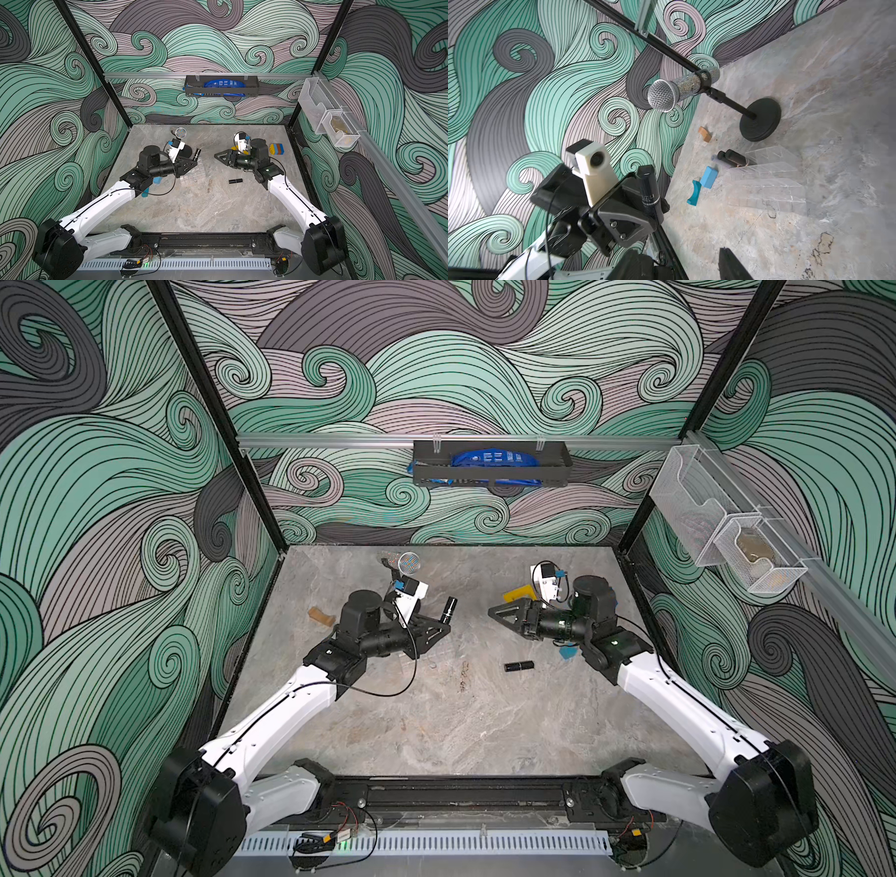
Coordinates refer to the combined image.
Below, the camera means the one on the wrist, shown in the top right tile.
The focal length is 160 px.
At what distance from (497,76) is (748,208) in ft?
2.75

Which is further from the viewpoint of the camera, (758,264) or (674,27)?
(674,27)

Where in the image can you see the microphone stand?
[760,121]

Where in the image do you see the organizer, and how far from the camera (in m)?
(770, 184), 0.325 m

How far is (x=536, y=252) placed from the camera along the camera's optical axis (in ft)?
1.14

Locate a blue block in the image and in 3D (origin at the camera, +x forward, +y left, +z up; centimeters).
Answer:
(709,176), at (47.0, -10.0, -10.7)

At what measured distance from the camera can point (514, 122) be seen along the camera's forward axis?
538 millimetres

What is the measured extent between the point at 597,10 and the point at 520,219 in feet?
2.58

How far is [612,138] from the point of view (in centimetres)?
67.4

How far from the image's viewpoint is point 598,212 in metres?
0.21

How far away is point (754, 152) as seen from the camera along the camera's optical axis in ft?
1.23

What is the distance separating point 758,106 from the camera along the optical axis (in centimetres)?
39.9

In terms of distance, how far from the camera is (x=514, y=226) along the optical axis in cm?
55.8

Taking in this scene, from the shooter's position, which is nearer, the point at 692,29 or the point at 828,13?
the point at 828,13

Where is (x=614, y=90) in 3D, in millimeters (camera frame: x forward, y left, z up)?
(665, 260, 189)

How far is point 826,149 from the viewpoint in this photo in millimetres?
261

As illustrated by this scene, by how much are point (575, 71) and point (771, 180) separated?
2.370ft

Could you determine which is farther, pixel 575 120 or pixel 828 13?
pixel 575 120

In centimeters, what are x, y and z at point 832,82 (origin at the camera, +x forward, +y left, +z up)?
(27.8, -27.8, 9.1)

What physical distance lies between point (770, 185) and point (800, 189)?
55 millimetres
